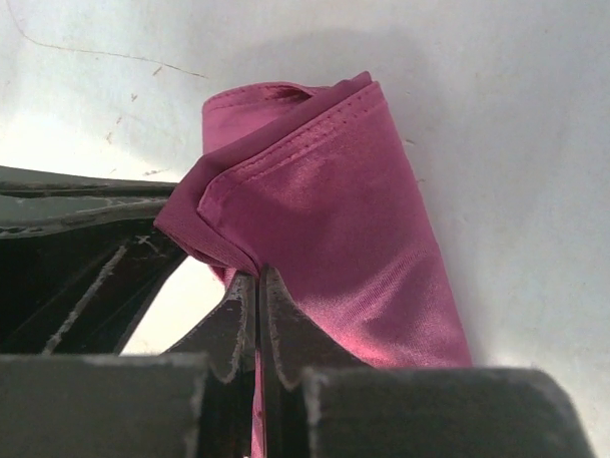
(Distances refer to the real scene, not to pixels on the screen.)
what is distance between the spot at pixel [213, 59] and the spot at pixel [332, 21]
Close to 5.4 cm.
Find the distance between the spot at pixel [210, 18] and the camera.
It's roughly 17.9 cm from the lens.
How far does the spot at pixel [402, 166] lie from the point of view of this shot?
I'd estimate 14.5 cm.
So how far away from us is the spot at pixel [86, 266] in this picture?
The depth is 11.3 cm.
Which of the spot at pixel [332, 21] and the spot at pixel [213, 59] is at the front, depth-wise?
The nearer one is the spot at pixel [332, 21].
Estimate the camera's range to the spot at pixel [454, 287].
About 15.1 cm from the camera.
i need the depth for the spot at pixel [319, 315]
It's about 15.3 cm away.
